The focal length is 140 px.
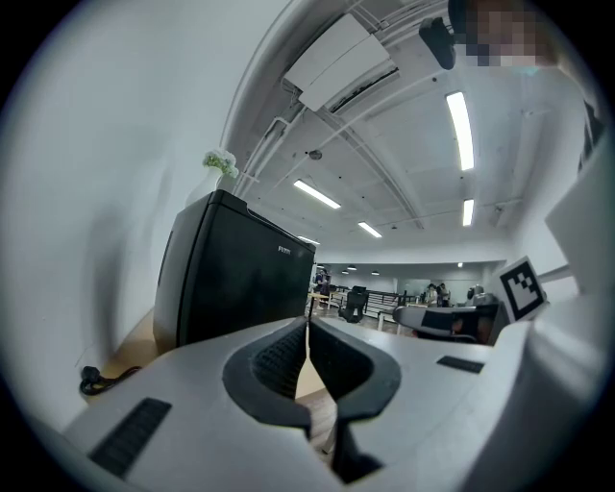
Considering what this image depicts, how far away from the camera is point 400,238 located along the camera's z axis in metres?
4.860

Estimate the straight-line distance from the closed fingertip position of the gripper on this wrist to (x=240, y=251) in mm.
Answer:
231

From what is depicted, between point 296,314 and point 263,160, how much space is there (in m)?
2.439

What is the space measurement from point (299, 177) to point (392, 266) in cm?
443.8

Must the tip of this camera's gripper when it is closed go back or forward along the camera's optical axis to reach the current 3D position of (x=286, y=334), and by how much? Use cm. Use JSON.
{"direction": "back", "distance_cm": 2.8}

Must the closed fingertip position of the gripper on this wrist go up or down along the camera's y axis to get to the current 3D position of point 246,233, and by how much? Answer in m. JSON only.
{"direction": "up", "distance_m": 0.080}

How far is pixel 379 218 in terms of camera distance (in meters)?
4.729

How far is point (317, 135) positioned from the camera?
228.4 centimetres

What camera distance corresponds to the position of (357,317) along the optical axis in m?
2.987

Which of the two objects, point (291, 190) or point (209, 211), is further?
point (291, 190)

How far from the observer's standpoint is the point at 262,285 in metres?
0.337

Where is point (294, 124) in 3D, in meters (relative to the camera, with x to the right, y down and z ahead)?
(-0.159, -1.568, 1.535)

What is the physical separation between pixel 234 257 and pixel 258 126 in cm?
299.1

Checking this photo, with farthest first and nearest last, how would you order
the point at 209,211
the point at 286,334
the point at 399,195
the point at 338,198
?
the point at 338,198
the point at 399,195
the point at 209,211
the point at 286,334

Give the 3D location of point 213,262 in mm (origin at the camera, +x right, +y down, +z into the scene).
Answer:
(-169, 30, 237)

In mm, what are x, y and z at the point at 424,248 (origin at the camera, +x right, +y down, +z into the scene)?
(4250, 71, 4428)

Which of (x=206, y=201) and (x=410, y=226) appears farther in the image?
(x=410, y=226)

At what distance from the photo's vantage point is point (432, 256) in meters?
4.235

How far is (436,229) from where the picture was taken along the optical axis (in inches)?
167.04

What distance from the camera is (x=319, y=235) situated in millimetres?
5936

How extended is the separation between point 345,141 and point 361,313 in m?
3.521

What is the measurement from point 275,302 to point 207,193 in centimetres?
44.2

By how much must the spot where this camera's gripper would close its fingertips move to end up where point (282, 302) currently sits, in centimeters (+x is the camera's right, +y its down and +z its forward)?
(-7.9, 10.7, 28.8)

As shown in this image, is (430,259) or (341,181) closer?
(341,181)

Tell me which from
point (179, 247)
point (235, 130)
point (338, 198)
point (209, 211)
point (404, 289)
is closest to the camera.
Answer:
point (209, 211)

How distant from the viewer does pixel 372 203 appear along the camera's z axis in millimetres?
4011

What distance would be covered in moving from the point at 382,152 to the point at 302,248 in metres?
2.853
